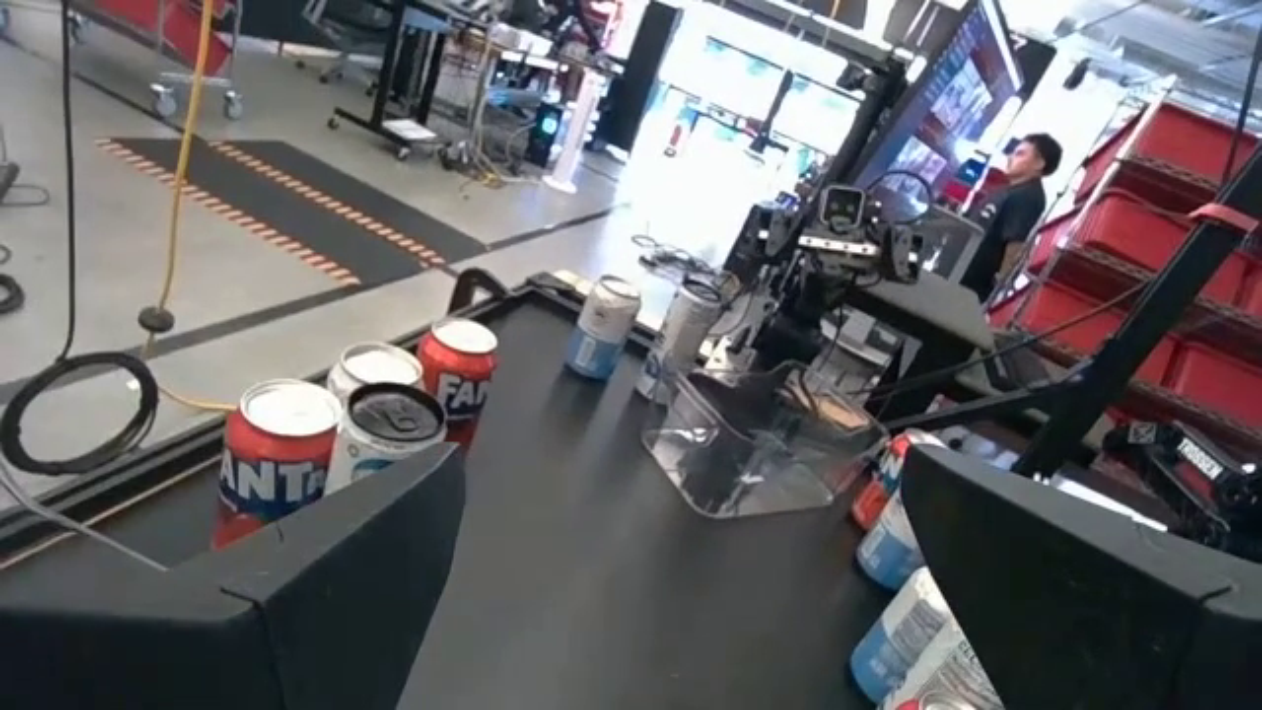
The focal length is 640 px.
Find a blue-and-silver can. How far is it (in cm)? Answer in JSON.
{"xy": [612, 306], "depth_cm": 77.6}
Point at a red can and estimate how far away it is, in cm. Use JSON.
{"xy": [282, 423], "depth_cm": 36.6}
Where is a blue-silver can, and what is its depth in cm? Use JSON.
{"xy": [892, 559], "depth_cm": 65.4}
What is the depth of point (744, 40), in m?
4.65
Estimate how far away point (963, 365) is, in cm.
125.3
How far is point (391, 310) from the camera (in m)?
2.46
